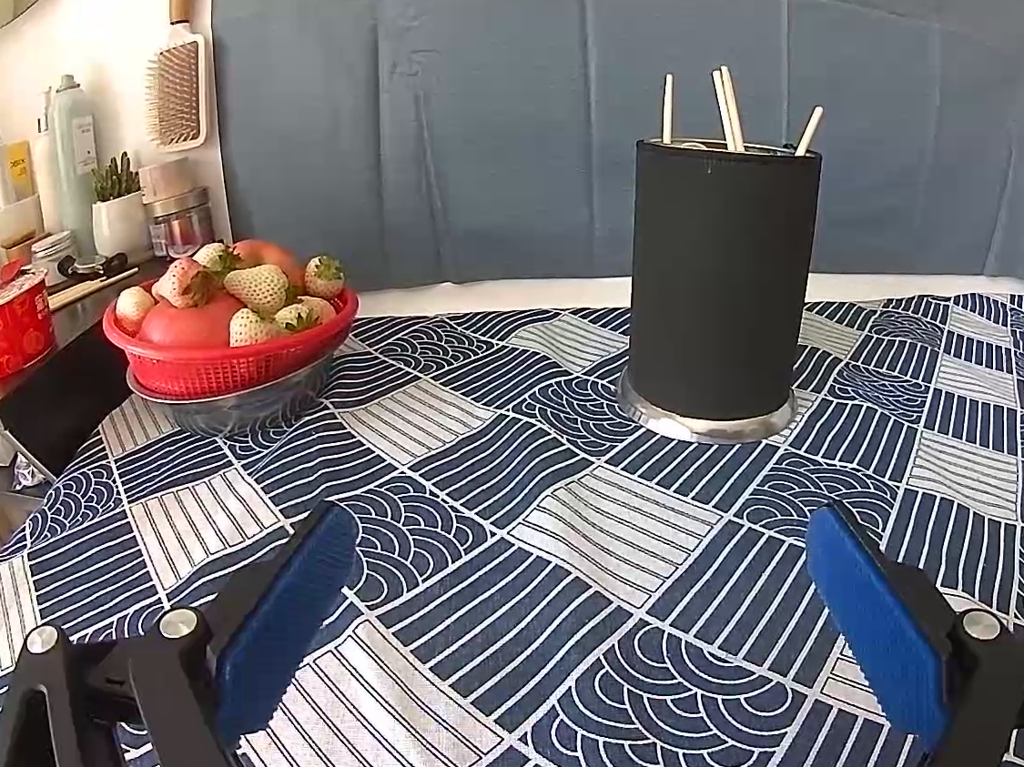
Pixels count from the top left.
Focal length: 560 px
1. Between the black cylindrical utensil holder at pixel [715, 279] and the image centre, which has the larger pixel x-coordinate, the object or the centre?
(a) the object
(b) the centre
a
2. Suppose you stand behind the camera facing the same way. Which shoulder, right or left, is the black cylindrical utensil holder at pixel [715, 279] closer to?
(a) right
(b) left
a
